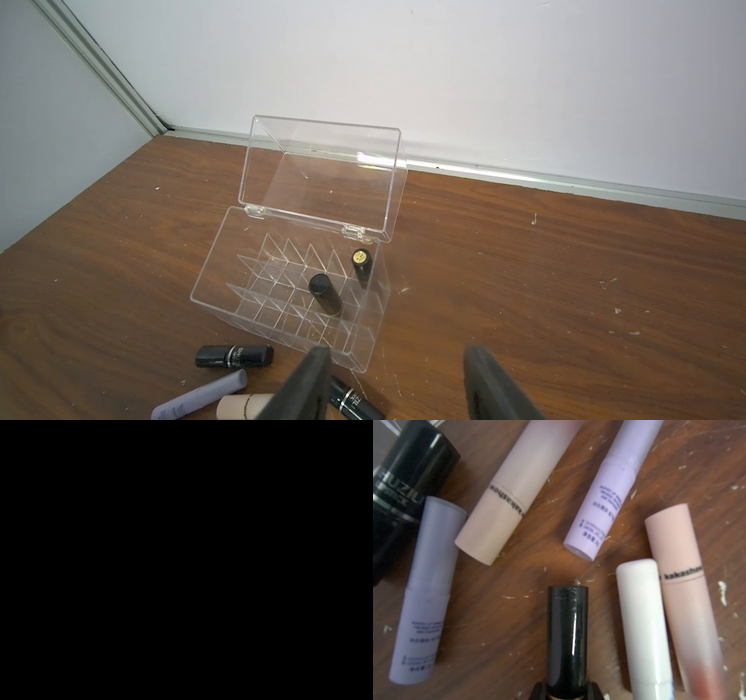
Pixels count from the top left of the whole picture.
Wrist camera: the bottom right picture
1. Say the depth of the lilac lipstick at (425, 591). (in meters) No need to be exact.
0.08 m
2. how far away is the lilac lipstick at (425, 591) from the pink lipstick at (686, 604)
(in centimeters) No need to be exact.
12 cm
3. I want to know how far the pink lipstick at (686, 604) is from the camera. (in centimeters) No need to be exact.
8 cm
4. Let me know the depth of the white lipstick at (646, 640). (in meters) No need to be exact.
0.08 m
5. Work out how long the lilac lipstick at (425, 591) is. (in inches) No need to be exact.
3 in
